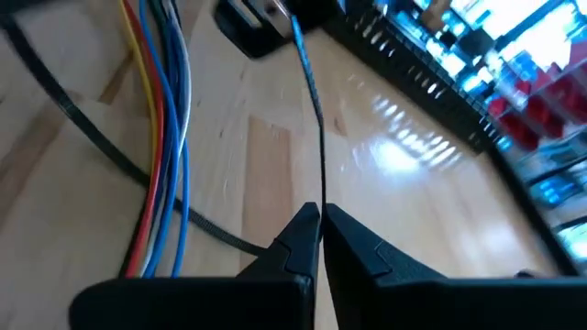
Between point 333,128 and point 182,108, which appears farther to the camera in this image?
point 333,128

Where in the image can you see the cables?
[165, 137]

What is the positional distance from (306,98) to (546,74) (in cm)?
405.4

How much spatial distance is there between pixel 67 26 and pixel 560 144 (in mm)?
4228

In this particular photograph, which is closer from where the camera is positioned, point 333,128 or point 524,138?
point 333,128

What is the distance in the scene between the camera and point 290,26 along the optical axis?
0.140m

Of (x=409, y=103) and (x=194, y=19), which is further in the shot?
(x=409, y=103)

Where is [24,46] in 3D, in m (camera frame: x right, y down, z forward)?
(-0.113, -0.050, 0.123)

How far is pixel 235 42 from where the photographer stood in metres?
0.152

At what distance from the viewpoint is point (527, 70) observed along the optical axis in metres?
3.198

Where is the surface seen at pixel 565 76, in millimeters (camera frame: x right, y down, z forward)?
(2814, -928, 3073)

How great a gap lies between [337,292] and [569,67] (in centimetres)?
422.8

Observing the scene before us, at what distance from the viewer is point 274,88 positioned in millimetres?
216

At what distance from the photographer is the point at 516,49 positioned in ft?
10.466

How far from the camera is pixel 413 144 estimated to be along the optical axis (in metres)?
0.311

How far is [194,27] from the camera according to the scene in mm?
200

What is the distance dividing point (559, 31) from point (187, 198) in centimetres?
421.4

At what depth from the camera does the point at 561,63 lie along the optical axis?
3.083 m
